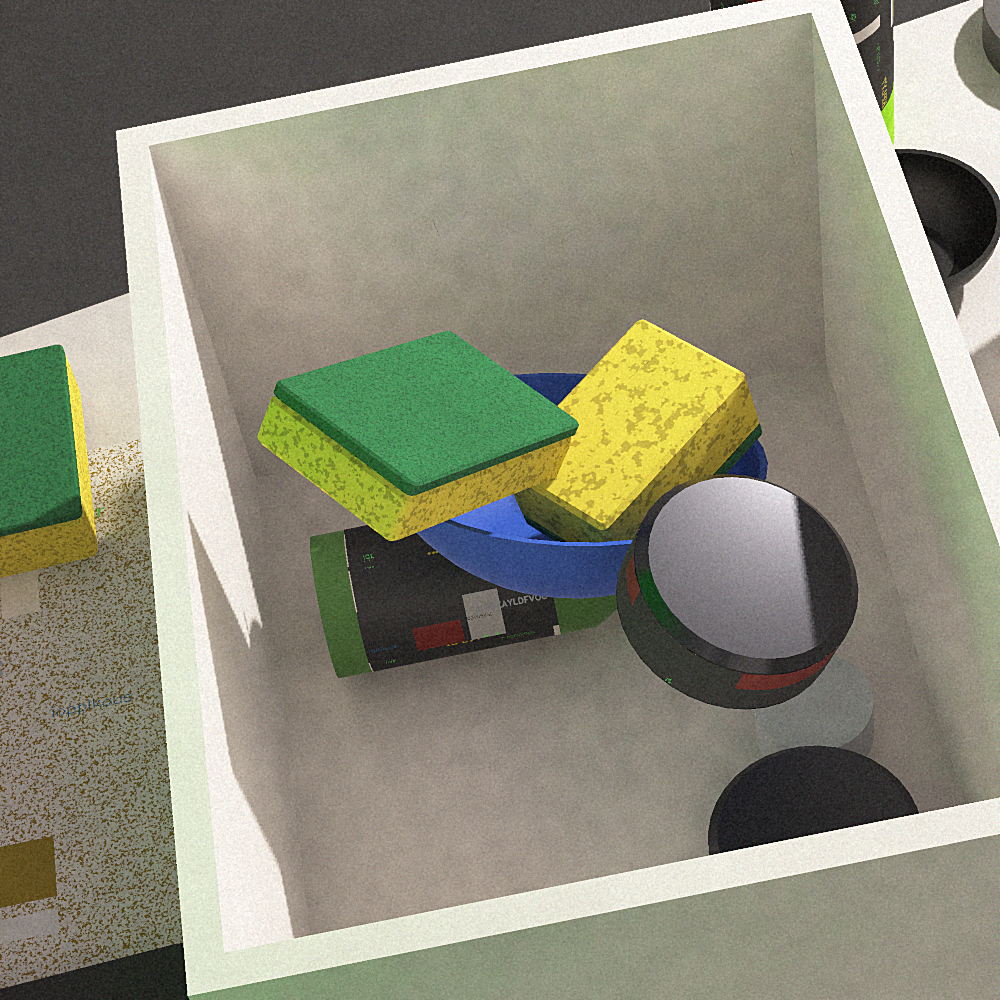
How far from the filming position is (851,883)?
2.632 feet

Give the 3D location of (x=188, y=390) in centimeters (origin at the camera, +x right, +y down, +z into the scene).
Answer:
(-12.3, -4.3, 100.6)

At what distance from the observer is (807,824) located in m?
1.012

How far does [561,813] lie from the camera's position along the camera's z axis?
1.070 metres

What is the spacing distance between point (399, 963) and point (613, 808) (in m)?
0.282

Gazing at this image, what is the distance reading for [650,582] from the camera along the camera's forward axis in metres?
0.915

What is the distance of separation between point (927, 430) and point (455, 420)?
178mm

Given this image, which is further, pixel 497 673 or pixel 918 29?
pixel 918 29

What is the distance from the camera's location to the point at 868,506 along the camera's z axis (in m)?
1.149

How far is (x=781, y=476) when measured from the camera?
116.6 centimetres

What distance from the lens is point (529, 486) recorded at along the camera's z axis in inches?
38.28

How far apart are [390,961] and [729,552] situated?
0.712 ft

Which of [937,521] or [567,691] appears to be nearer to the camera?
[937,521]

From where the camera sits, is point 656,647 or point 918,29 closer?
point 656,647

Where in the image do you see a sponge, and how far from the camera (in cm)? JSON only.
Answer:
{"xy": [416, 433], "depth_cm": 92.4}

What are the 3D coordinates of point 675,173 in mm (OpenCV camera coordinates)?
(75, -140, 1094)

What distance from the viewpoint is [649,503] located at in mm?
985

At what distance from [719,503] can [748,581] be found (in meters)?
0.034
